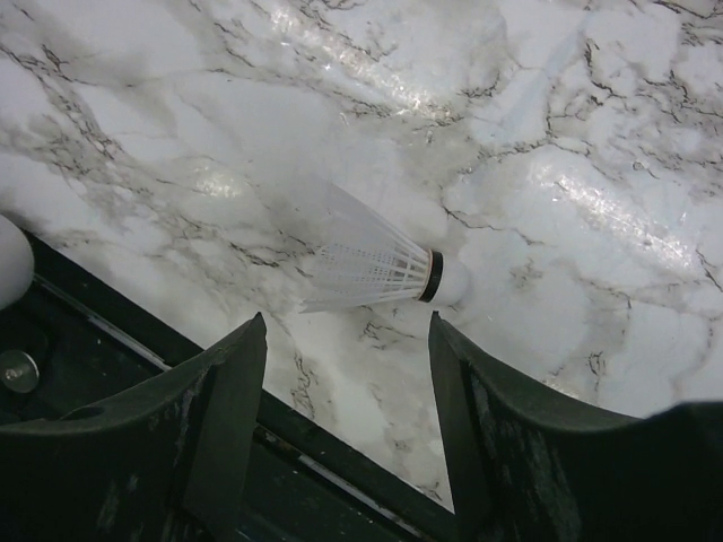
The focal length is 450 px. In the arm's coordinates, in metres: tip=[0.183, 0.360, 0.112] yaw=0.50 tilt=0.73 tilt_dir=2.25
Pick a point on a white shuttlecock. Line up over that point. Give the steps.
White shuttlecock: at (369, 264)
Where the gripper would land: (381, 283)
Error right in the picture ≈ -0.007 m
Error up in the picture ≈ 0.011 m
Picture right, in the arm's axes = (cos(yaw), sin(yaw)) = (cos(0.50), sin(0.50)) = (0.878, 0.479)
Picture up, in the arm's axes = (-sin(yaw), cos(yaw)) = (-0.479, 0.878)
Move = error right * picture right + error up * picture up = -0.007 * (0.878, 0.479) + 0.011 * (-0.479, 0.878) = (-0.011, 0.006) m
New position = tip + move = (0.183, 0.360) + (-0.011, 0.006) = (0.172, 0.366) m
Length of the move = sqrt((-0.011)^2 + 0.006^2) = 0.013 m
Lined up before the move (within 0.02 m)? 0.013 < 0.02, so yes
